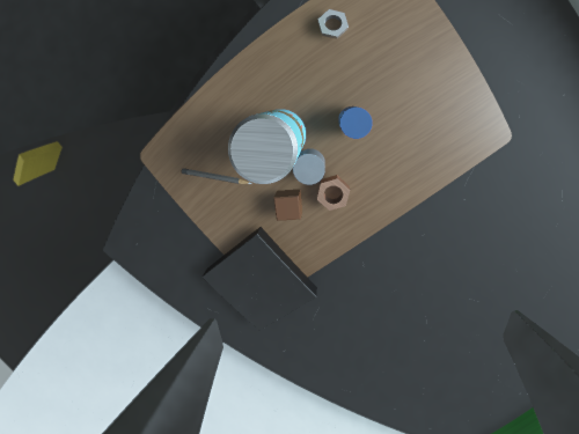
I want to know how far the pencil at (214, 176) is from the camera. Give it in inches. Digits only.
16.1
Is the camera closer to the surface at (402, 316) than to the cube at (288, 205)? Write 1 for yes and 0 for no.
0
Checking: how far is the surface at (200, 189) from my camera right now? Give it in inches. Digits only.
16.8
